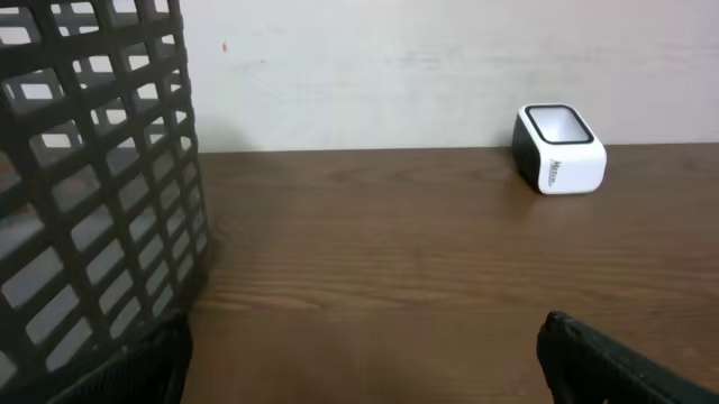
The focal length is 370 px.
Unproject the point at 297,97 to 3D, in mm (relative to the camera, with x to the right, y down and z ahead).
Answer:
(-103, -168, 579)

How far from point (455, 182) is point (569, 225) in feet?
0.512

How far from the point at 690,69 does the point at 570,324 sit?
2.417 ft

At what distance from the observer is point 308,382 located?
10.36 inches

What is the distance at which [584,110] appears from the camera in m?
0.611

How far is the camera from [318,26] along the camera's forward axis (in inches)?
20.81

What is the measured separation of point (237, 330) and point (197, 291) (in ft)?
0.207

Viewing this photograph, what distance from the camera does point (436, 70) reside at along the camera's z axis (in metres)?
0.568

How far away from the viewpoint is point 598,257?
0.377 meters

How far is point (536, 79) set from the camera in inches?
22.92

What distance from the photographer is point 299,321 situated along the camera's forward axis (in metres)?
0.311

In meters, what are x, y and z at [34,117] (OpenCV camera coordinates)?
(-0.142, -0.037, 0.157)

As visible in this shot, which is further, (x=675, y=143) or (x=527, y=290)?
(x=675, y=143)

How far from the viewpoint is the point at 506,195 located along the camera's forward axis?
0.490 metres

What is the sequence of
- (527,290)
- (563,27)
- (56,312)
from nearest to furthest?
1. (56,312)
2. (527,290)
3. (563,27)

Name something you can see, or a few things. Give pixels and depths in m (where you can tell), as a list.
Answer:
- white barcode scanner (558,150): 0.457 m
- dark grey mesh basket (91,192)

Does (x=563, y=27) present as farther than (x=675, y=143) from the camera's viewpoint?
No

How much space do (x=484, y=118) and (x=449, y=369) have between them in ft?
1.492
